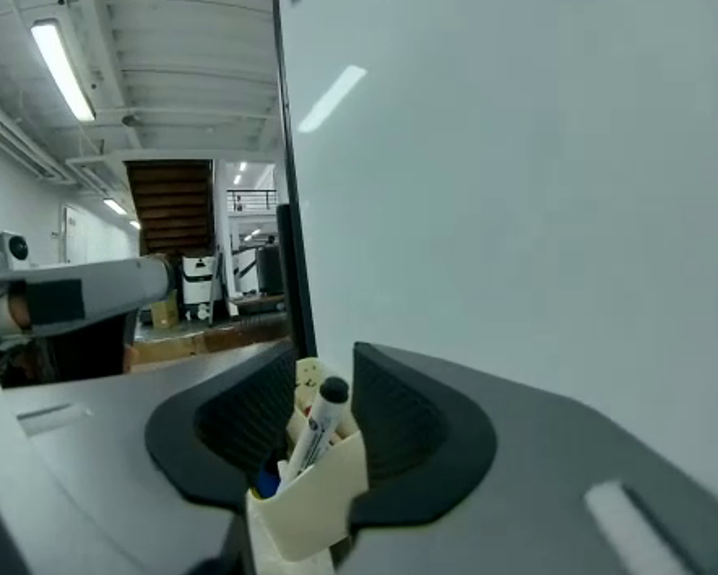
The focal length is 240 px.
10 feet: is the spot at pixel x=241, y=51 farther than that from the camera? Return JSON.
=> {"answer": false}
Please determine how far apart the spot at pixel x=458, y=289 and the spot at pixel x=148, y=296 are. In feet, please. Return JSON.
=> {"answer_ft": 0.5}
Find the distance between the spot at pixel x=151, y=241 and the camera. In feet, please. Return JSON.
=> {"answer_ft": 10.3}
Does the camera see the spot at pixel x=234, y=67 from a shorter distance than the spot at pixel x=164, y=247? Return JSON.
=> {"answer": true}
The spot at pixel x=237, y=312 or the spot at pixel x=458, y=289: which one is nearer the camera? Return JSON.
=> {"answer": "spot at pixel x=458, y=289"}
